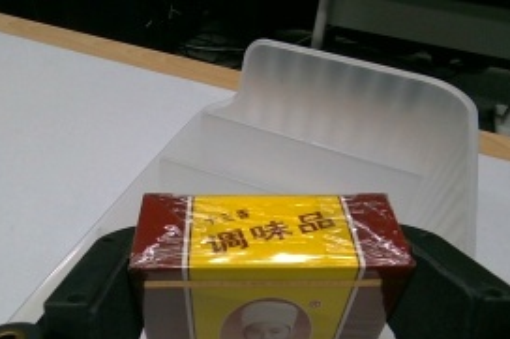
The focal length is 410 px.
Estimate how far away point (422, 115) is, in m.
0.22
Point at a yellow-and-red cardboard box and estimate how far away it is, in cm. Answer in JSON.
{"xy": [272, 272], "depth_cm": 7.4}
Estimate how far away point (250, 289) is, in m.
0.08
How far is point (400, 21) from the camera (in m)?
1.43
